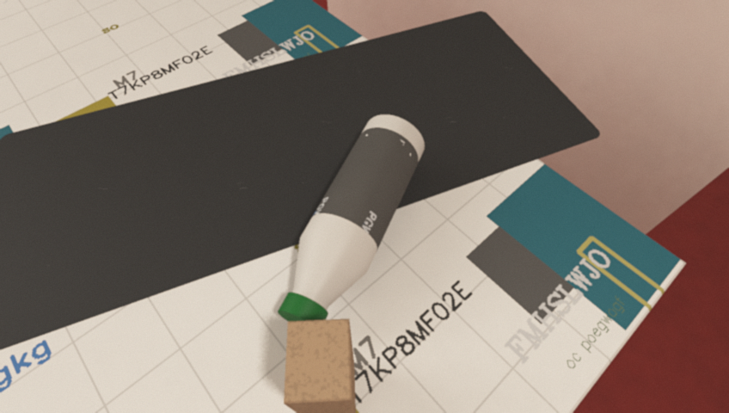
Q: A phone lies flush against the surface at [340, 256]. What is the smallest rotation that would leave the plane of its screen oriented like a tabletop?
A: 34°
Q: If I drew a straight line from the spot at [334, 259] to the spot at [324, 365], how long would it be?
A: 9.0 cm
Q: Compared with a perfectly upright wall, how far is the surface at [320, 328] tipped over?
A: 90°
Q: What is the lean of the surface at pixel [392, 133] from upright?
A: 82°
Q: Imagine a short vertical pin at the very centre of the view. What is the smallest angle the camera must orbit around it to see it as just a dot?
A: 32°
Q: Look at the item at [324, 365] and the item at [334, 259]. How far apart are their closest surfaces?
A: 1.4 cm
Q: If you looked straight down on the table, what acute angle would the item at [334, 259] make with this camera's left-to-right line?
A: 66°
